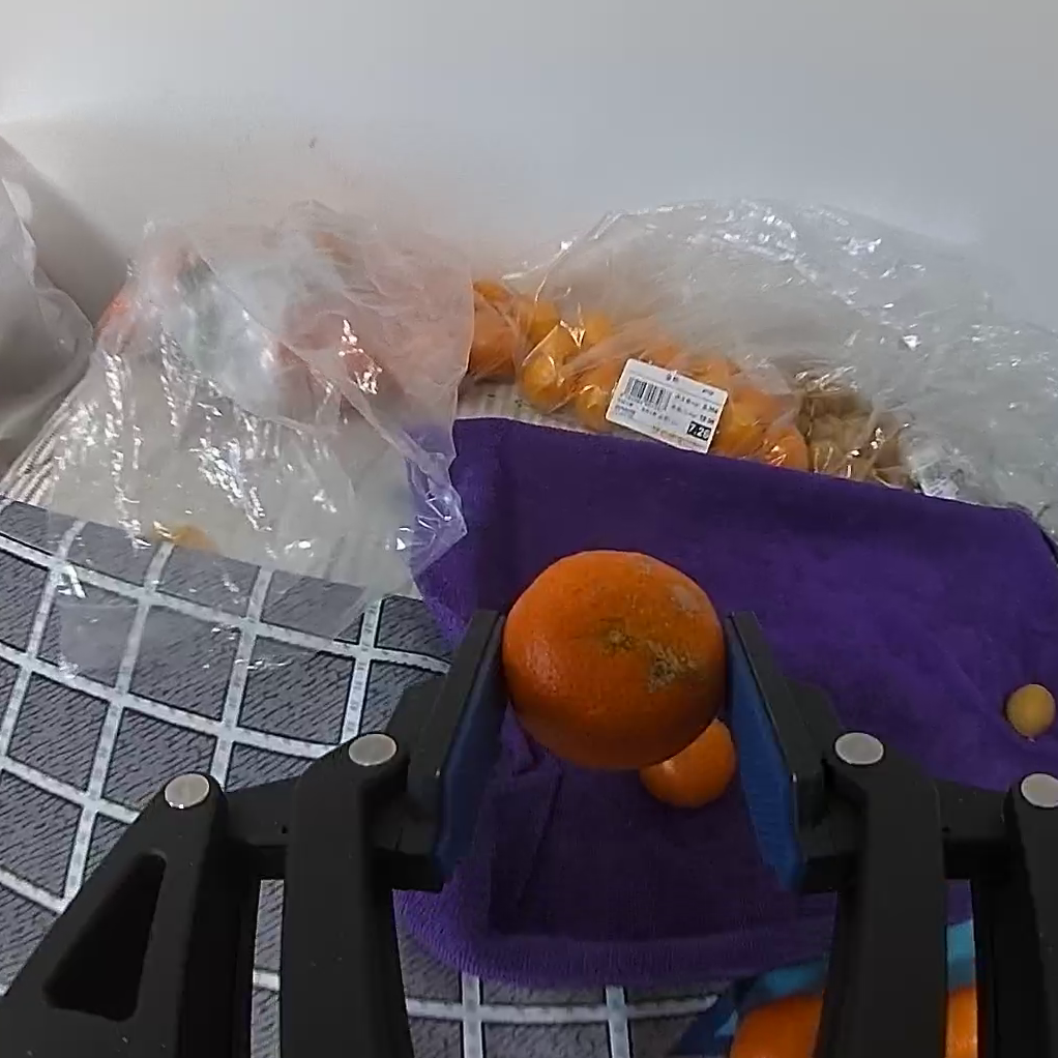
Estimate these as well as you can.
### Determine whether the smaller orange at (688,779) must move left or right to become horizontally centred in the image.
Left

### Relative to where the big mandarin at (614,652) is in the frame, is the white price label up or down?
Up

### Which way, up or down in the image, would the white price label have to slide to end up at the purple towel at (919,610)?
Down

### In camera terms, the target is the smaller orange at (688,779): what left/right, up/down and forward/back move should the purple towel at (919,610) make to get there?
0.135 metres left, 0.022 metres down, 0.118 metres back

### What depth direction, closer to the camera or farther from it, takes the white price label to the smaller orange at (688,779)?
Closer

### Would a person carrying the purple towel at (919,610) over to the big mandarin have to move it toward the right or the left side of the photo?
Left

